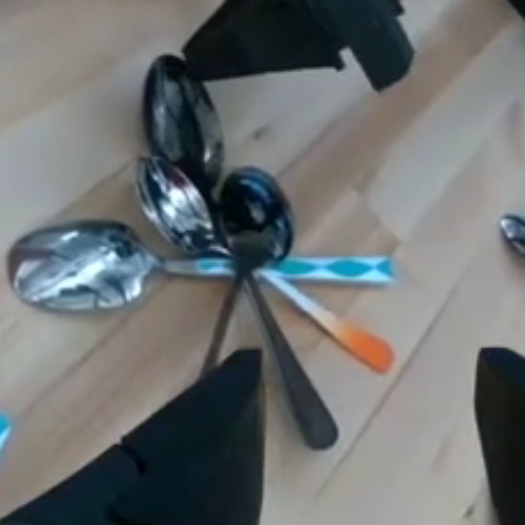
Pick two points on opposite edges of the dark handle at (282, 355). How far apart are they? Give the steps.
Physical size ≈ 9.2 cm
Edge pixels: (242, 275), (328, 448)
Size in pixels = √((328 - 242)² + (448 - 275)²) = 193 px
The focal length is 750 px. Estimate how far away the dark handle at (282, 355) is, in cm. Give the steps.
Distance = focal length × physical size / size in pixels = 750 × 9.2 / 193 = 35.8 cm
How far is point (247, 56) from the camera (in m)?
0.35
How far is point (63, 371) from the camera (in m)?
0.30
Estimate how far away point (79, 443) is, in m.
0.30
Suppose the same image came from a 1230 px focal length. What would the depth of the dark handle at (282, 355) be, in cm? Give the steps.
Distance = focal length × physical size / size in pixels = 1230 × 9.2 / 193 = 58.6 cm
